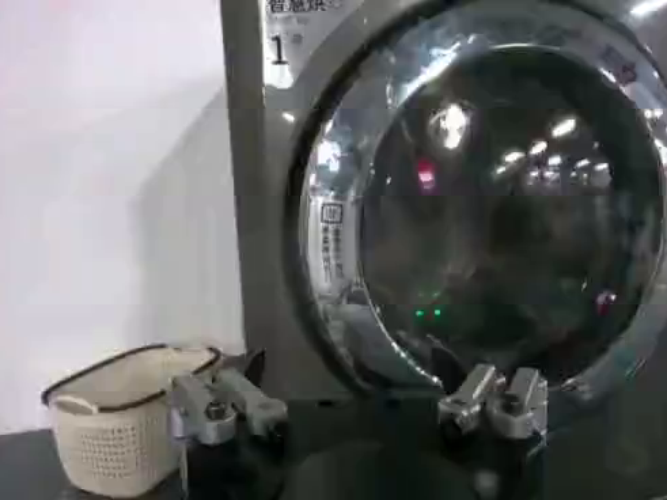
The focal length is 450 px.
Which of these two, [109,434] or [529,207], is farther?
[109,434]

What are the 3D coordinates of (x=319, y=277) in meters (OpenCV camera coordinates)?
(-0.017, 0.034, 0.543)

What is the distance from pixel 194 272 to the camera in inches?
52.66

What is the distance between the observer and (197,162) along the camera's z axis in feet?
4.284

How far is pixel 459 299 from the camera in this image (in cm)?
65.1

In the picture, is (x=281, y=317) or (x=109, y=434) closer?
(x=281, y=317)

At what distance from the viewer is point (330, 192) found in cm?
53.3

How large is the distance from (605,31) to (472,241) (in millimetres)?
318

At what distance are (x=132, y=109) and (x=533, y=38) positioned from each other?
3.505ft

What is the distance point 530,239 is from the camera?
2.157ft

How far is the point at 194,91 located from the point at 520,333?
3.528 ft

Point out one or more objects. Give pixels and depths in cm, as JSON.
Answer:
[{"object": "door", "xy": [508, 205], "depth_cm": 64.6}]

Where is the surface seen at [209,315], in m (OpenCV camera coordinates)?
(-0.376, 0.200, 1.359)

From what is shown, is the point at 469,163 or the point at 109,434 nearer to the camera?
the point at 469,163

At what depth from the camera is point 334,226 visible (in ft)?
1.759

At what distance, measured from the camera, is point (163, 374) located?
1279mm

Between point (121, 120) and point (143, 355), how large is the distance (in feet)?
2.227

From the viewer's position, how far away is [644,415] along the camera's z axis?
2.458 ft
